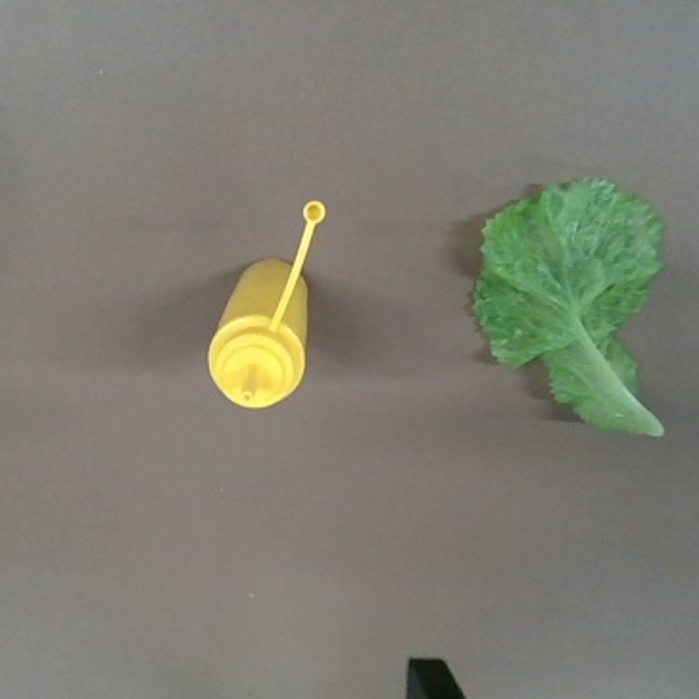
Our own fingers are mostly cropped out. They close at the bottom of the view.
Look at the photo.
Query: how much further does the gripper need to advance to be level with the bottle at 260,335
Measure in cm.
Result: 19.4 cm
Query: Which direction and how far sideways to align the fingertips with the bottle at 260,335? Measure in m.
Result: right by 0.020 m
